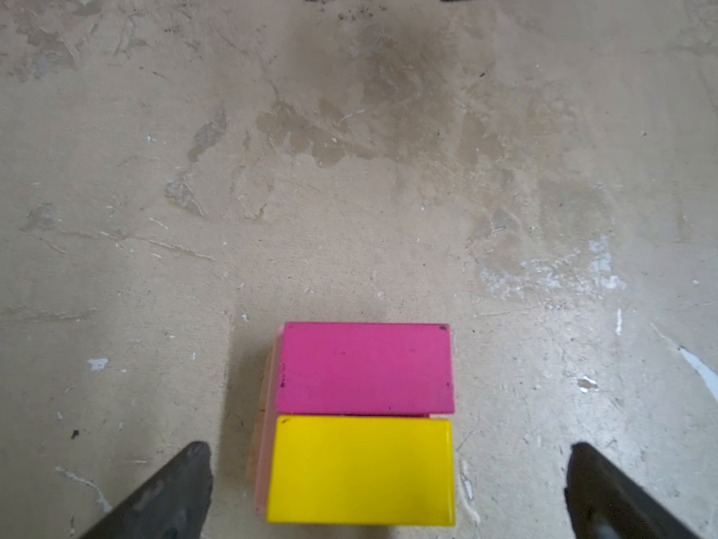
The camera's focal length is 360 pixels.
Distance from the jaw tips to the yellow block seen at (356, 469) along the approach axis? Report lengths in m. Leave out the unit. 0.014
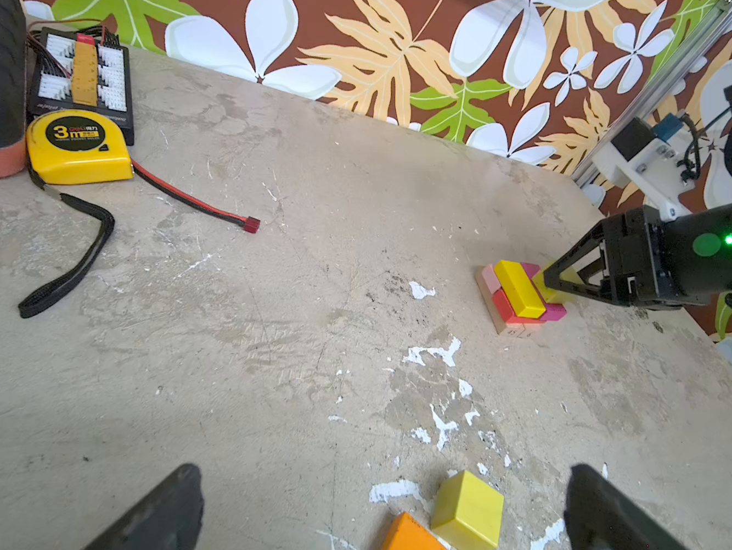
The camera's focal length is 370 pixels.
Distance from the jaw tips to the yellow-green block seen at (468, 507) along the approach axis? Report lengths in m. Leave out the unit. 0.076
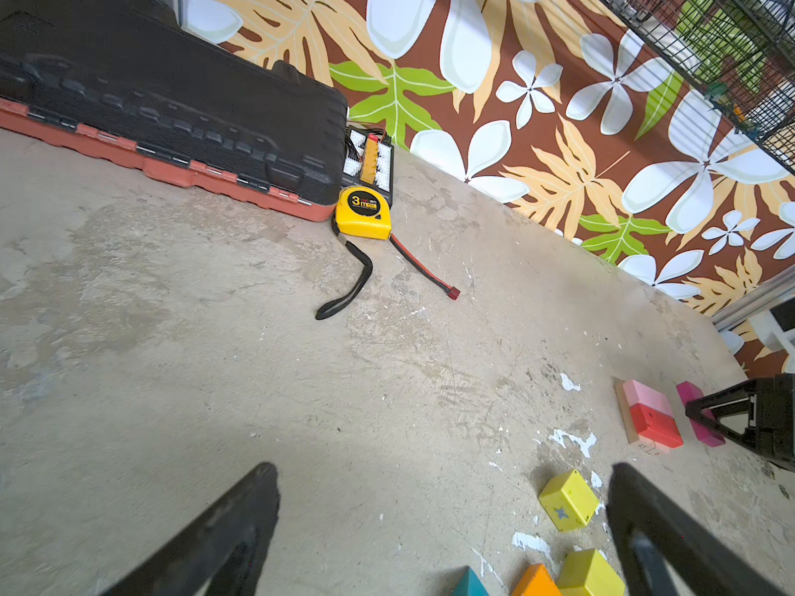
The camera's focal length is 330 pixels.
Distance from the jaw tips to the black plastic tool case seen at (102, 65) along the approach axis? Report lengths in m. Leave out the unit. 0.236
